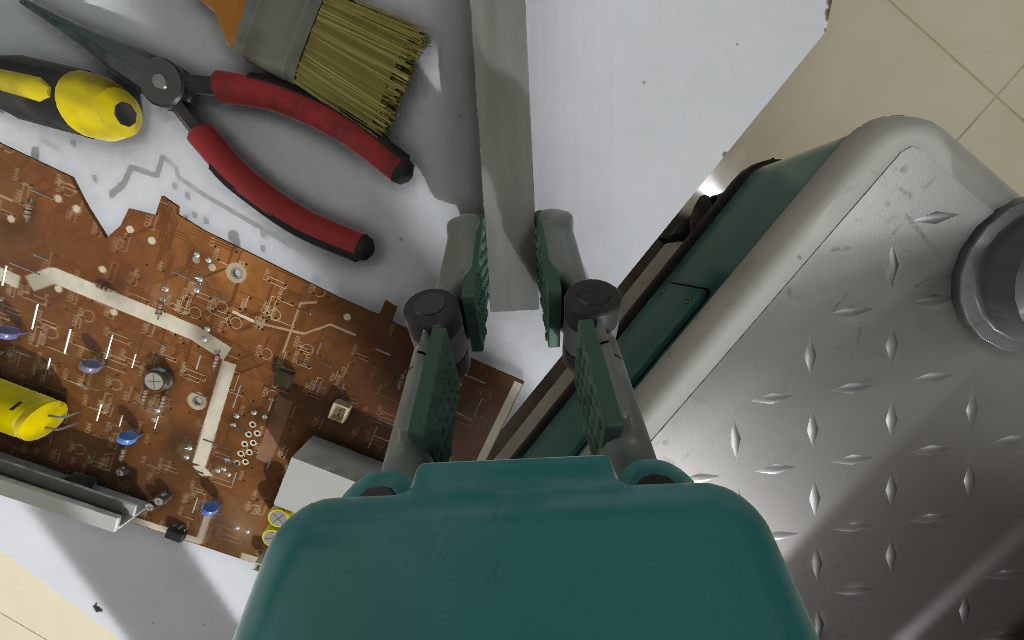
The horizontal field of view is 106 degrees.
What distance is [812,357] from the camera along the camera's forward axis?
0.641ft

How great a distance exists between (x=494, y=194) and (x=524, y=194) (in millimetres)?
10

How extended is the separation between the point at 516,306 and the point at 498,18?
0.311ft

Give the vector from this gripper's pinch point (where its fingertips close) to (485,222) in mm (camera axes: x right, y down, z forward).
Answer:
(-9, -15, 2)

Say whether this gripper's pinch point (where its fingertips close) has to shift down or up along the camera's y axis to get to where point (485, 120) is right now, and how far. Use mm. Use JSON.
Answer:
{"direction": "up", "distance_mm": 49}

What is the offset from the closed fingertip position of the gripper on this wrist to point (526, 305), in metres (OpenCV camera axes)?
(0.005, 0.014, 0.008)

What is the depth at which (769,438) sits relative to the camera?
0.669 feet

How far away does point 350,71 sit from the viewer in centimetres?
15.0

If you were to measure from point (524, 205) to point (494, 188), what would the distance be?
0.039 ft

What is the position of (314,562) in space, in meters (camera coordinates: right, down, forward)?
(-0.025, 0.031, 0.050)

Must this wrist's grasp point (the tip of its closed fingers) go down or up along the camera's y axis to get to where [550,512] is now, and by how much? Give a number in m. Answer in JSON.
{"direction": "down", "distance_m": 0.045}

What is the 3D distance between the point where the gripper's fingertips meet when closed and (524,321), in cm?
4.5

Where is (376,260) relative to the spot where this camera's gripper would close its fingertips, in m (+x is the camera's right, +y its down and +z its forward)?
(-0.060, -0.007, 0.037)

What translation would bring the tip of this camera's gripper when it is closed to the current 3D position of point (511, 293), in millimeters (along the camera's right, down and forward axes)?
(0, 9, 7)

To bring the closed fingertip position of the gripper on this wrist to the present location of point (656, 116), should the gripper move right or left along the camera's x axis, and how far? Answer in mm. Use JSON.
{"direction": "right", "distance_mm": 59}

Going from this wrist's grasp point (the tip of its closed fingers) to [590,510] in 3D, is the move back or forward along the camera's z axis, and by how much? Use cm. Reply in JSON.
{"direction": "back", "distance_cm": 8.2}

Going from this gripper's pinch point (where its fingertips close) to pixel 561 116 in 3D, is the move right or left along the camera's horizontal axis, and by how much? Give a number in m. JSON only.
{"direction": "right", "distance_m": 0.020}

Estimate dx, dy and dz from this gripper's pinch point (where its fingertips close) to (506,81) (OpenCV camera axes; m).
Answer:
(-0.002, -0.061, -0.005)

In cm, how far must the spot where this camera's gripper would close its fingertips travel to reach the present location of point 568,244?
2.3

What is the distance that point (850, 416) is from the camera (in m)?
0.201
